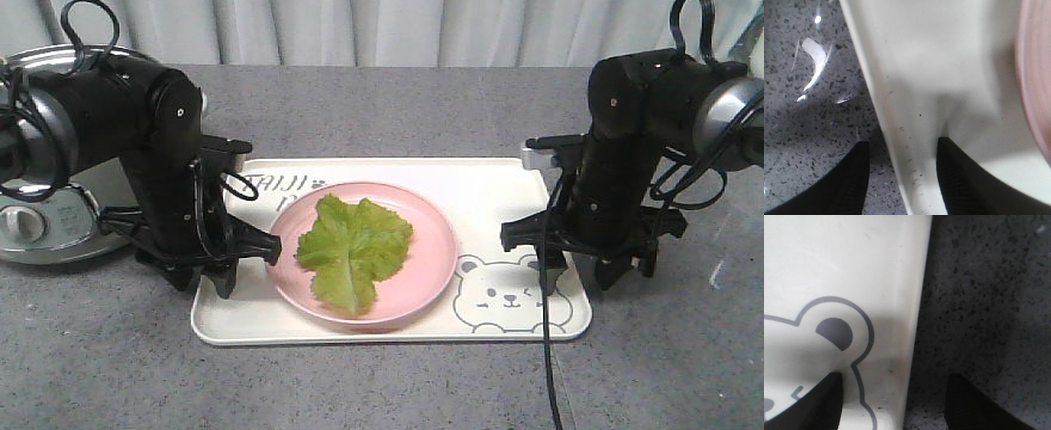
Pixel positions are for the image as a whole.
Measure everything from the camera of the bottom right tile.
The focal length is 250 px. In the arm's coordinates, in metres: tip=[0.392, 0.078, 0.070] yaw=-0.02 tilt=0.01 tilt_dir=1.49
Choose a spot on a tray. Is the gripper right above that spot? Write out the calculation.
Tray: pixel (835, 260)
Where the gripper would land: (896, 383)
Offset right in the image ≈ -0.027 m
Offset up in the image ≈ 0.059 m
Image right, in the arm's axes = (cos(yaw), sin(yaw)) = (cos(-0.02), sin(-0.02)) = (1.000, -0.020)
Image up, in the arm's axes = (-sin(yaw), cos(yaw)) = (0.020, 1.000)
Move = offset right * image right + offset up * image up = -0.027 * (1.000, -0.020) + 0.059 * (0.020, 1.000) = (-0.026, 0.060) m
Target = tip + move = (0.392, 0.078) + (-0.026, 0.060) = (0.366, 0.138) m
Distance to move = sqrt((-0.026)^2 + 0.060^2) = 0.065 m
Lined up (within 0.02 m)? 0.065 >= 0.02, so no
